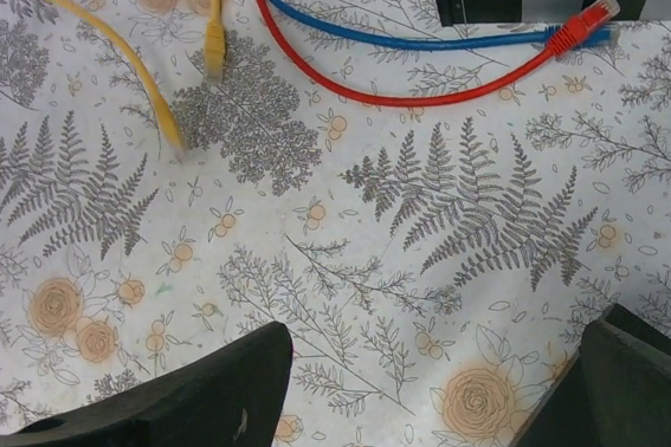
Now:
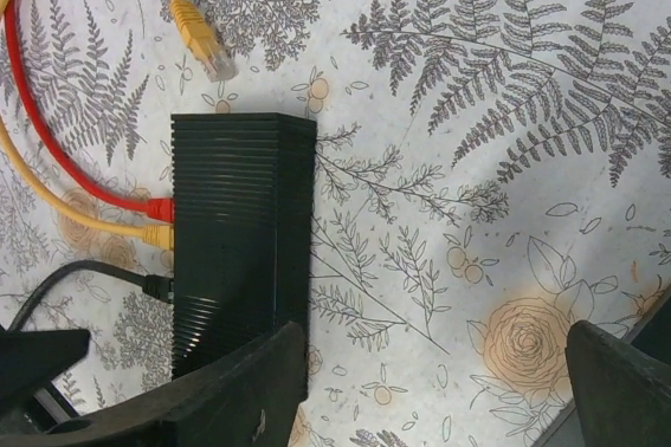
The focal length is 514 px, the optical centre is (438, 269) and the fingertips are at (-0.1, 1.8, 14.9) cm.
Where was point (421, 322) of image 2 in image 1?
[393, 390]
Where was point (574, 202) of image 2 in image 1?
[508, 301]
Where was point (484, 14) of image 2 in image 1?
[445, 174]
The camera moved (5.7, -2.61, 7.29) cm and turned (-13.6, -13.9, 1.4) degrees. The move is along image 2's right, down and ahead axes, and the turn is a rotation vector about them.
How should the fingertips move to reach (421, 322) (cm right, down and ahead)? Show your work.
Same point in image 1: (393, 390)
Lens distortion: small
With the camera's turn undone = (393, 390) rotated by (13.6, 13.9, -1.4) degrees = (520, 265)
Shift in x = 520 - 421 = 99 px
Pixels from centre = 520 - 438 = 82 px
Depth = (focal length * move right - pixels from centre * move ahead) / shift = (514 * 5.7 - 82 * 7.29) / 99 = (2929.8 - 597.78) / 99 = 2332.02 / 99 = 23.6 cm
Right of the camera = (x - centre x) * depth / focal length = (421 - 438) * 23.6 / 514 = -0.8 cm
Down from the camera = (y - centre y) * depth / focal length = (322 - 269) * 23.6 / 514 = 2.4 cm
Offset = (right, down, depth) - fingertips = (-0.8, 2.4, 23.6) - (-0.1, 1.8, 14.9) = (-0.7, 0.6, 8.7) cm
Between the fingers? no
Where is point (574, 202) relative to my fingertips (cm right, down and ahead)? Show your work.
Same point in image 1: (508, 301)
Lens distortion: small
With the camera's turn undone = (508, 301) rotated by (13.6, 13.9, -1.4) degrees = (644, 172)
Shift in x = 644 - 574 = 70 px
Pixels from centre = 644 - 438 = 206 px
Depth = (focal length * move right - pixels from centre * move ahead) / shift = (514 * 5.7 - 206 * 7.29) / 70 = (2929.8 - 1501.74) / 70 = 1428.06 / 70 = 20.4 cm
Right of the camera = (x - centre x) * depth / focal length = (574 - 438) * 20.4 / 514 = 5.4 cm
Down from the camera = (y - centre y) * depth / focal length = (202 - 269) * 20.4 / 514 = -2.7 cm
Offset = (right, down, depth) - fingertips = (5.4, -2.7, 20.4) - (-0.1, 1.8, 14.9) = (5.5, -4.5, 5.5) cm
Between the fingers? no
